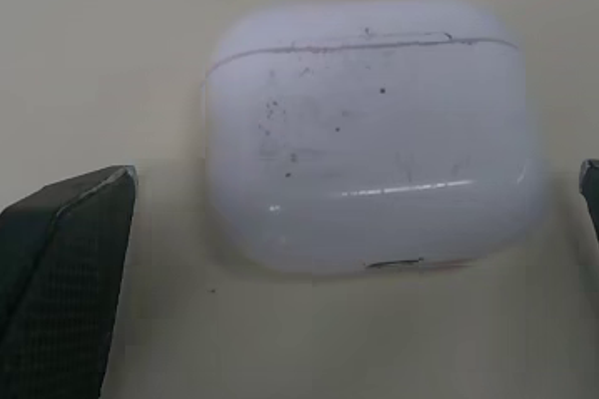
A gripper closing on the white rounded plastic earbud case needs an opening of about 4.8 cm.
